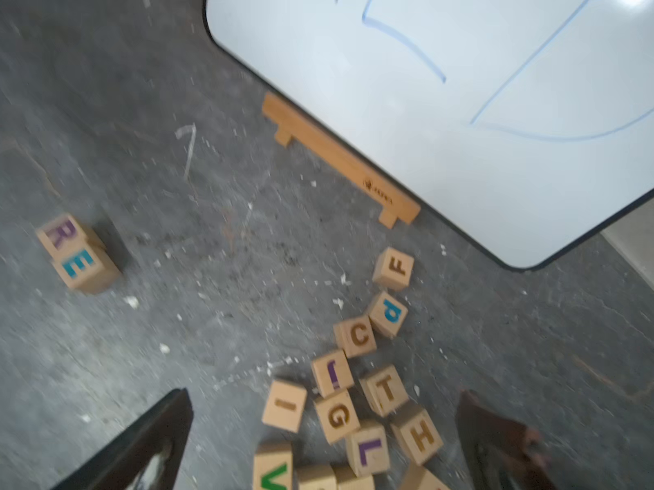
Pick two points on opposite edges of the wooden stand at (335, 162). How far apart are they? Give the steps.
Actual size ≈ 18.9 cm
Edges: (263, 106), (411, 222)
Apparent size = √((411 − 263)² + (222 − 106)²) = 188 px
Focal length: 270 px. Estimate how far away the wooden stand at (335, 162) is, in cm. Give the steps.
Distance from the camera = focal length × actual size / apparent size = 270 × 18.9 / 188 = 27.1 cm
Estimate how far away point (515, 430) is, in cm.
7.5
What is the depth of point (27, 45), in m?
0.320
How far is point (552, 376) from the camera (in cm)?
30.1
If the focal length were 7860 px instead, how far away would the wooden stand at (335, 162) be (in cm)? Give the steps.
Distance from the camera = focal length × actual size / apparent size = 7860 × 18.9 / 188 = 790.2 cm
